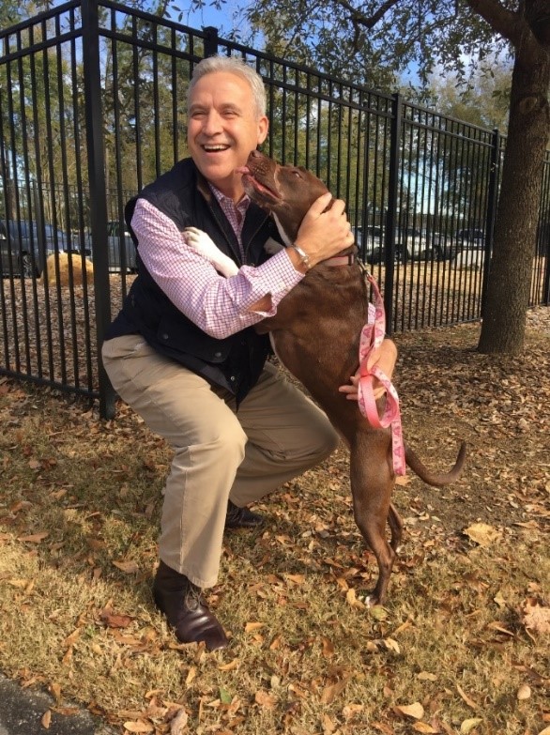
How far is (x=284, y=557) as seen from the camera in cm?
323

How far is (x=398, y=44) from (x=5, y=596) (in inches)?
311

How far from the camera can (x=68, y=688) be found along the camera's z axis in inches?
89.3

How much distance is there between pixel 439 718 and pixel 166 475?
229 centimetres

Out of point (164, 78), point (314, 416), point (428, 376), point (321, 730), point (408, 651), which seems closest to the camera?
point (321, 730)

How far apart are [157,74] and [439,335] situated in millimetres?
5389

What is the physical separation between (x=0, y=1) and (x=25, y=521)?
547 inches

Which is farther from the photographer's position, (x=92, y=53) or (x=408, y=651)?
(x=92, y=53)

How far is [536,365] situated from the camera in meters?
6.61

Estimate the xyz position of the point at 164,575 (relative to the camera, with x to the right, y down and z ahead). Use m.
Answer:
(-0.47, 0.89, 2.59)

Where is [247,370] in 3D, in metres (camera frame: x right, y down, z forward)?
(-0.13, 0.01, 2.83)

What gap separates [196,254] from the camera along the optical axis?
2428mm

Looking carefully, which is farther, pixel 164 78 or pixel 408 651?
pixel 164 78

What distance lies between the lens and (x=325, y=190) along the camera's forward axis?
8.96ft

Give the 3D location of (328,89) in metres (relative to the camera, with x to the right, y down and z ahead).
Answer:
(0.56, -2.91, 6.34)

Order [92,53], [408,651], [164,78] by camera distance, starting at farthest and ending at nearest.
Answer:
[164,78] → [92,53] → [408,651]

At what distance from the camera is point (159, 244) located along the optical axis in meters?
2.40

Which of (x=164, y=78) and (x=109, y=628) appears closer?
(x=109, y=628)

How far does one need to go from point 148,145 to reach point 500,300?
1431 centimetres

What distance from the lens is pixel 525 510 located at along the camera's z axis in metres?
3.76

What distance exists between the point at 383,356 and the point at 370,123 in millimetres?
5689

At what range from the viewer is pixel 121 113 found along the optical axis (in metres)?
5.53

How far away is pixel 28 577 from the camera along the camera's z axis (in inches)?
115
